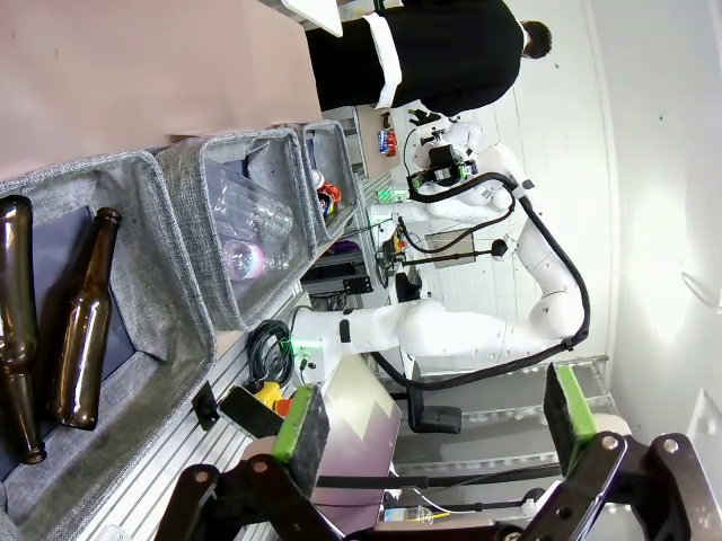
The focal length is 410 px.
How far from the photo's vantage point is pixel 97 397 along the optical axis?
0.896ft

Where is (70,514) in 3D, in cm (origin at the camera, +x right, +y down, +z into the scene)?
(-20.1, 16.4, 19.5)

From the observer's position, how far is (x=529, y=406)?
11.041ft

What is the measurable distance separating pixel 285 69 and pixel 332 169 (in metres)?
0.269

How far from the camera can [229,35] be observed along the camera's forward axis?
0.604 meters

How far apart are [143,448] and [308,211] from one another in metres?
0.474

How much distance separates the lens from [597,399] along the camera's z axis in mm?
3521

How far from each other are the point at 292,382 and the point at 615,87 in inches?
131.05

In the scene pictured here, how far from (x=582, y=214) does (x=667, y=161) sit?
98.9 cm

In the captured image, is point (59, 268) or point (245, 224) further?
point (245, 224)

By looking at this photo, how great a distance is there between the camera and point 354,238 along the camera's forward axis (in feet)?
6.883

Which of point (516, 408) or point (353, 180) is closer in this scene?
point (353, 180)

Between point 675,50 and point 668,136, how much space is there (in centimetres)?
63.2

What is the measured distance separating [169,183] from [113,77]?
15.4cm

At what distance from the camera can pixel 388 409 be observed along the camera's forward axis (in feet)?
4.373

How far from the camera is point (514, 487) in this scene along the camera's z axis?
7.830 ft

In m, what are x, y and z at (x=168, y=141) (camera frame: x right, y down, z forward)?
(-0.244, -0.172, 0.460)

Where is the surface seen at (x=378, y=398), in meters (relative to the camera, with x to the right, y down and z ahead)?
(0.058, 0.401, 1.305)

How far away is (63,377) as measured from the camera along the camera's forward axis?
25.0cm

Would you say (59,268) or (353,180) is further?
(353,180)

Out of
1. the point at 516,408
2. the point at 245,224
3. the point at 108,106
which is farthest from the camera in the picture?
the point at 516,408

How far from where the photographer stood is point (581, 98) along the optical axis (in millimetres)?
2825

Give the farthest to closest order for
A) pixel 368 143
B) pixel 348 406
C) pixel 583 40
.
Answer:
pixel 583 40, pixel 368 143, pixel 348 406
